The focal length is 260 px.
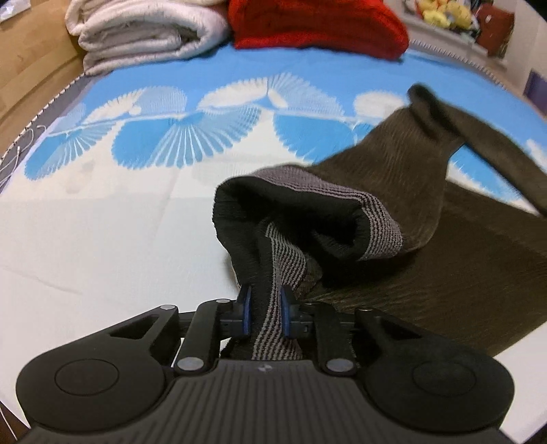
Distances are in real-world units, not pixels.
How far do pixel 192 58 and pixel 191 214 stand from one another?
627 millimetres

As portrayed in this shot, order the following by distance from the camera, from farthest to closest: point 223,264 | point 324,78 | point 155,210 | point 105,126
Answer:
point 324,78
point 105,126
point 155,210
point 223,264

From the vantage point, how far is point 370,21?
0.52 metres

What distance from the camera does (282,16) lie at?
0.55 meters

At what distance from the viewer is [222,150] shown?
351mm

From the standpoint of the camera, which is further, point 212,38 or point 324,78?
point 212,38

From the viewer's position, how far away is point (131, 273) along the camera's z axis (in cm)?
24.2

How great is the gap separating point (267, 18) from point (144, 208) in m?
0.67

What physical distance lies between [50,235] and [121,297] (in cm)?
18.3

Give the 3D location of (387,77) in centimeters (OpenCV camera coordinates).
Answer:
(32.9, -41.3, 54.7)

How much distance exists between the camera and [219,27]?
0.57 metres

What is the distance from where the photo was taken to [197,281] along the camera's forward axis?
238mm

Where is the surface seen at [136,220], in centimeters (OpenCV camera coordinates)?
(-15.9, -1.0, 28.2)

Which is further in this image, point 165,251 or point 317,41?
point 317,41

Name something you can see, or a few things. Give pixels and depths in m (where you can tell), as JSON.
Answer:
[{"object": "grey striped waistband", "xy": [376, 218]}, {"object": "red blanket", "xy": [317, 27], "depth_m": 0.579}, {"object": "folded white blanket", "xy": [143, 34], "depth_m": 0.565}, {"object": "pants", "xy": [427, 212]}]

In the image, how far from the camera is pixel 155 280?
23.7 cm

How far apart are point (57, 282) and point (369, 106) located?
59.4cm

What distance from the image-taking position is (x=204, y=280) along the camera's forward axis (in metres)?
0.24
